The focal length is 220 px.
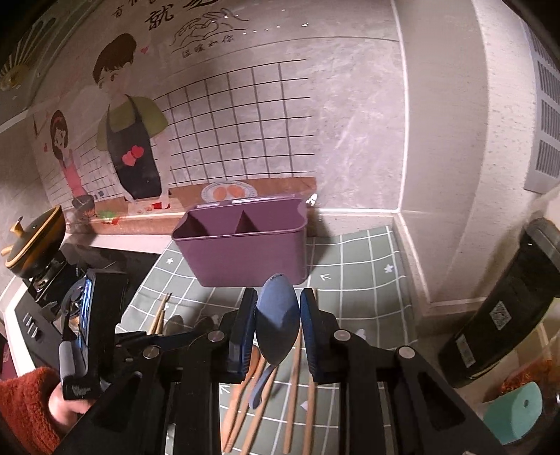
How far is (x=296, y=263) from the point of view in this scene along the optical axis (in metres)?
0.292

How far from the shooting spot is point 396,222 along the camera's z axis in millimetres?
326

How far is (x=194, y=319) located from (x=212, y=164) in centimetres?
26.6

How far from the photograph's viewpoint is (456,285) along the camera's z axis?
0.168m

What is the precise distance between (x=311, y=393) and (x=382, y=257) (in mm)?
221

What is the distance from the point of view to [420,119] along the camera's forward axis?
0.701 ft

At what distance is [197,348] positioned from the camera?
2.47 inches

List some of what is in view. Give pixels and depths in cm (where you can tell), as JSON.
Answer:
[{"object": "yellow pot", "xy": [36, 238]}, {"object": "black container", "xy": [510, 316]}, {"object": "blue spoon", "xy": [276, 309], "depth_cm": 9.6}, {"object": "purple two-compartment caddy", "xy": [241, 253], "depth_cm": 28.4}]

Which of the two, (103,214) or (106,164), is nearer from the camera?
(106,164)

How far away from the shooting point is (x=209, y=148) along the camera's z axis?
35.5cm

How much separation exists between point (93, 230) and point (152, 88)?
59.6 cm

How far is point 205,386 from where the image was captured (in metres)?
0.046

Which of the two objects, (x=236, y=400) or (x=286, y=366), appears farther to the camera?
(x=286, y=366)

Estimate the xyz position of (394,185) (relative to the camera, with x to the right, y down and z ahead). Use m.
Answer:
(0.190, -0.072, 0.322)

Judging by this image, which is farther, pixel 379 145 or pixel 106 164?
pixel 106 164

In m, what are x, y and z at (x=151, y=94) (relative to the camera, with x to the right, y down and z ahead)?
(-0.242, -0.255, 0.301)

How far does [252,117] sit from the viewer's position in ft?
1.015

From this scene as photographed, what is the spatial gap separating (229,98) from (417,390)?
0.378 meters
